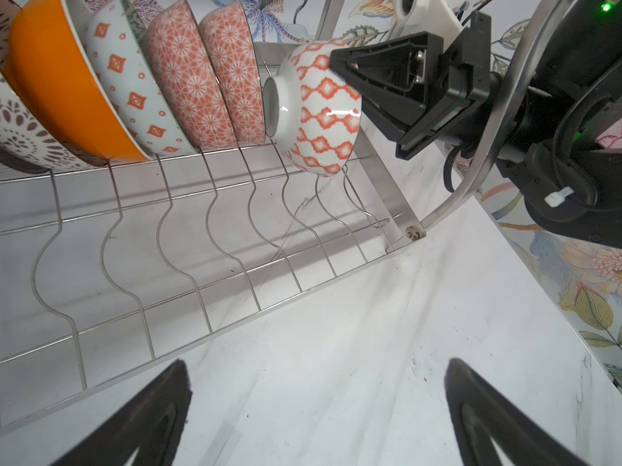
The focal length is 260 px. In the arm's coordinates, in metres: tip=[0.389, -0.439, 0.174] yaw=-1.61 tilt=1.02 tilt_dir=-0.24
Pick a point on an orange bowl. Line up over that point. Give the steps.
Orange bowl: pixel (51, 73)
Going straight down, the gripper lands at: (256, 383)
Gap right in the image ≈ -0.152 m
Gap up in the image ≈ 0.147 m
Image right, in the arm's axes = (cos(yaw), sin(yaw)) = (cos(-1.61), sin(-1.61)) = (-0.039, -0.999)
Image up, in the arm's axes = (-sin(yaw), cos(yaw)) = (0.999, -0.039)
Move = gap right * image right + gap up * image up = -0.152 * (-0.039, -0.999) + 0.147 * (0.999, -0.039) = (0.153, 0.146) m
New position = tip + move = (0.389, -0.439) + (0.153, 0.146) = (0.542, -0.293) m
Distance to move = sqrt(0.153^2 + 0.146^2) = 0.211 m
Lined up before moving (within 0.02 m)? 0.211 >= 0.02, so no
